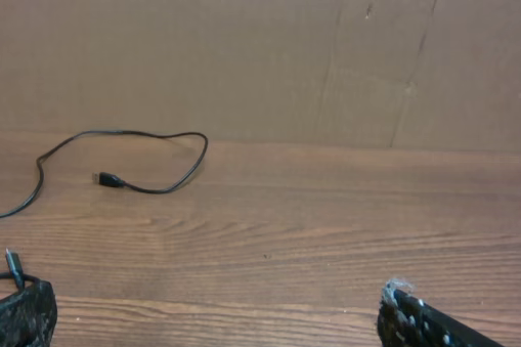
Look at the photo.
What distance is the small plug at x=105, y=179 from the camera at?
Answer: 46.2 cm
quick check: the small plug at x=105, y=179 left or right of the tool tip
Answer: left
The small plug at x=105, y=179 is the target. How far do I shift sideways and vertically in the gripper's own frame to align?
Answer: left: 16.2 cm, down: 12.4 cm
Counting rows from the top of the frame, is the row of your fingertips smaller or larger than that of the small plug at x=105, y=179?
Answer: larger
